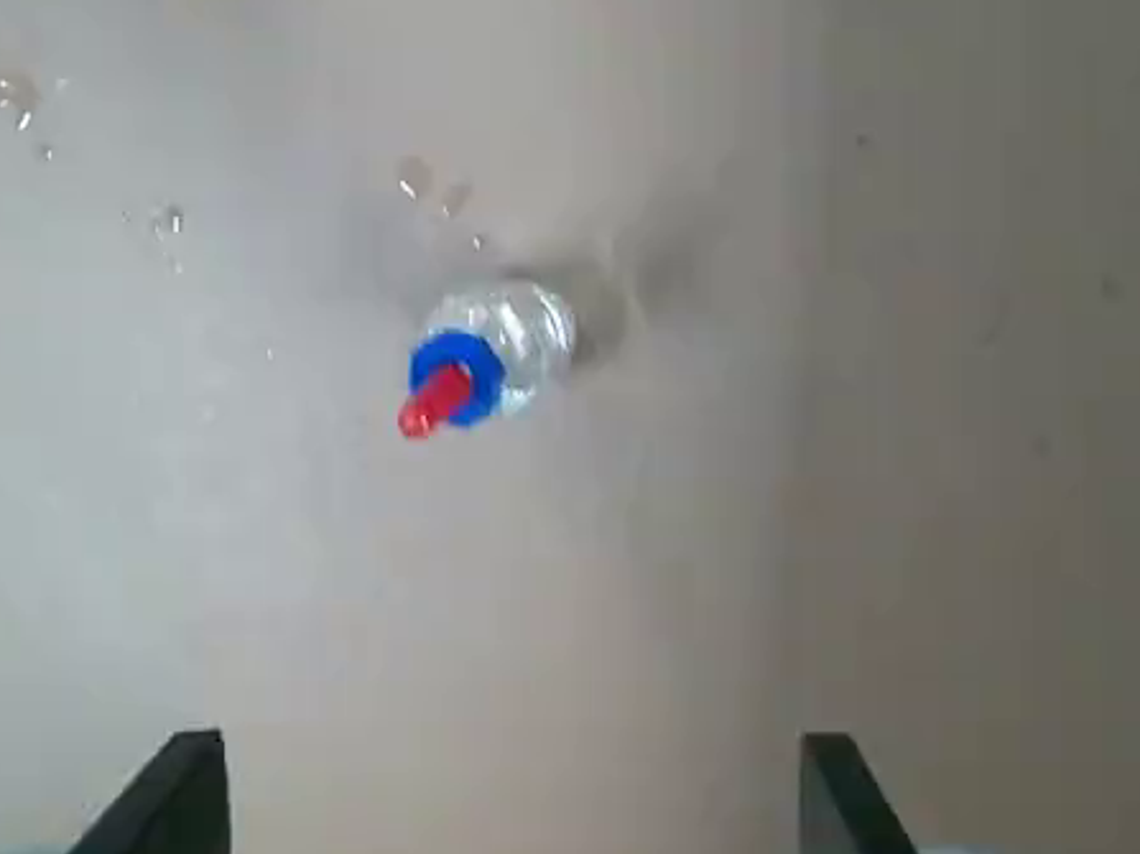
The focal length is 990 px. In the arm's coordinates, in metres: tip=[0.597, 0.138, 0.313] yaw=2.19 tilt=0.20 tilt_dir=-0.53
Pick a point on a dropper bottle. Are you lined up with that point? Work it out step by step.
Dropper bottle: at (480, 363)
Spot straight below the gripper: (681, 386)
Gap right in the image ≈ -0.065 m
Gap up in the image ≈ 0.026 m
Image right, in the arm's axes = (cos(yaw), sin(yaw)) = (cos(2.19), sin(2.19)) = (-0.580, 0.814)
Image up, in the arm's axes = (-sin(yaw), cos(yaw)) = (-0.814, -0.580)
Move = gap right * image right + gap up * image up = -0.065 * (-0.580, 0.814) + 0.026 * (-0.814, -0.580) = (0.017, -0.068) m
New position = tip + move = (0.597, 0.138) + (0.017, -0.068) = (0.614, 0.070) m
Length of the move = sqrt(0.017^2 + (-0.068)^2) = 0.070 m
Lined up (within 0.02 m)? 0.070 >= 0.02, so no
